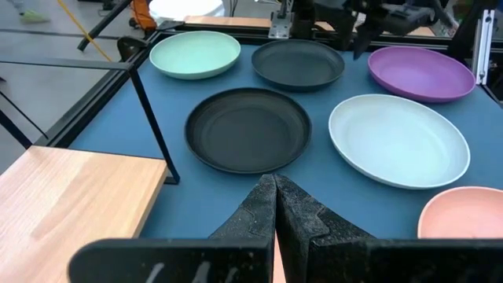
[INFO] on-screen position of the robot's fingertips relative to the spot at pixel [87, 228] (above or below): above
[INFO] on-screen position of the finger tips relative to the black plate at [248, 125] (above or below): below
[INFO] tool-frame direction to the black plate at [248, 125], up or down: down
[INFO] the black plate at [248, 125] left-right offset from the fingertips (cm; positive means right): -1.9
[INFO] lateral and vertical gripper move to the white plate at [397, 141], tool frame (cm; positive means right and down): (+21.3, +7.5)
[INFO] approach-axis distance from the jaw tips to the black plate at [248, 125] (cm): 31.2
